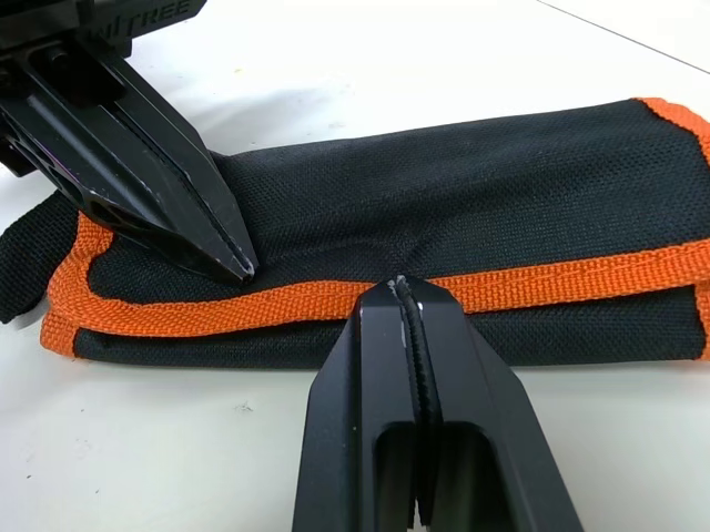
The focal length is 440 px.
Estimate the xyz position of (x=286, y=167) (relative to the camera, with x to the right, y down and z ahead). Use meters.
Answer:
(-0.019, -0.026, 0.124)

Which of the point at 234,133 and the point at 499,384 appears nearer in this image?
the point at 499,384

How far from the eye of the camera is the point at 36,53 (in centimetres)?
10.9

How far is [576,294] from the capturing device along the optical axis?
9.6cm

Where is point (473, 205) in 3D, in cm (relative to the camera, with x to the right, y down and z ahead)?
(3.0, -1.4, 11.2)

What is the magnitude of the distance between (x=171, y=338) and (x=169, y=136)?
50 mm

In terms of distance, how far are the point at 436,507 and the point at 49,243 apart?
12.1cm

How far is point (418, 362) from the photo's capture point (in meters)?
0.067

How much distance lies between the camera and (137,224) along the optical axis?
104mm

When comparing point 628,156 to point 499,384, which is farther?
point 628,156

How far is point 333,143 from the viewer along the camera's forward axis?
0.131 m

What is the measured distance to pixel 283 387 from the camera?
101mm

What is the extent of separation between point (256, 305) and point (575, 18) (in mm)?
199

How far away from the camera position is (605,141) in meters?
0.110

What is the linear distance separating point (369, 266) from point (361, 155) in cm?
3.6

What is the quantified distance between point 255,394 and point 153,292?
3.8cm

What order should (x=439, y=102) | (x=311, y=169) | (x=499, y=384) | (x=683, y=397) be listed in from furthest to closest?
(x=439, y=102) → (x=311, y=169) → (x=683, y=397) → (x=499, y=384)

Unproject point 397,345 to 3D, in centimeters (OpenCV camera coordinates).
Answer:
(0.7, 1.3, 6.8)

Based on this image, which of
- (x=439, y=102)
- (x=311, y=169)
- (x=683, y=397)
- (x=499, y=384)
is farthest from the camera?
(x=439, y=102)

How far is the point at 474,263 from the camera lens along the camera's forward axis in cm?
10.5

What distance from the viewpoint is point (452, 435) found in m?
0.058

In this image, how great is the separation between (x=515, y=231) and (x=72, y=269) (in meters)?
0.117
